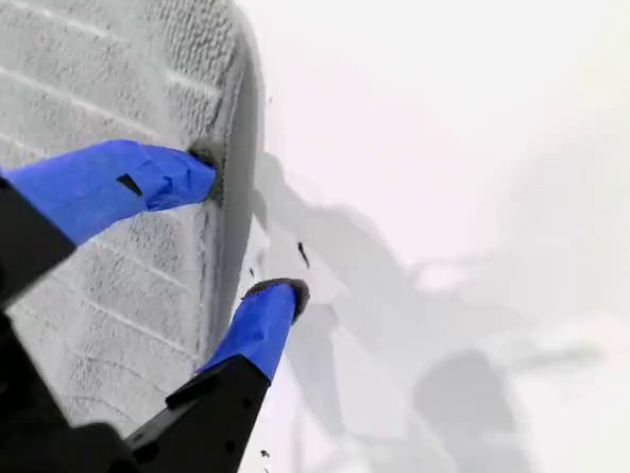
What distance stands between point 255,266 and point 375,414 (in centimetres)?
6.1

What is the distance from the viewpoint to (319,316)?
0.15 meters

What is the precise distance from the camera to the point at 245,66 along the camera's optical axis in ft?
0.43

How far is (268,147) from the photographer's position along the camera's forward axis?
0.440 ft

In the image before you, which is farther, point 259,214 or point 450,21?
point 259,214

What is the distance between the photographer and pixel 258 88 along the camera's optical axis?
130 mm

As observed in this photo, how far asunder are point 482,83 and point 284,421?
0.13m

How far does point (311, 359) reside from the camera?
158mm

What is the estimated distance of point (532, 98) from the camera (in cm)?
10.1

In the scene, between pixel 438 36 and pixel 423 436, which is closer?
pixel 438 36

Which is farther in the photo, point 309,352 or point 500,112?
point 309,352

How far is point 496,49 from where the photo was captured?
0.10 meters

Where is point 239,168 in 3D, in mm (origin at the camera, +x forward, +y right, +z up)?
(145, -23, 20)

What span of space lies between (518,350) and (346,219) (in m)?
0.06

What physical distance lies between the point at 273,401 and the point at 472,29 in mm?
135

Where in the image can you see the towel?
[101,77]

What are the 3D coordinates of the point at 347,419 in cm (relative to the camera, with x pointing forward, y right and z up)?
(16.0, 1.1, -6.1)

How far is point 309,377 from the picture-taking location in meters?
0.16
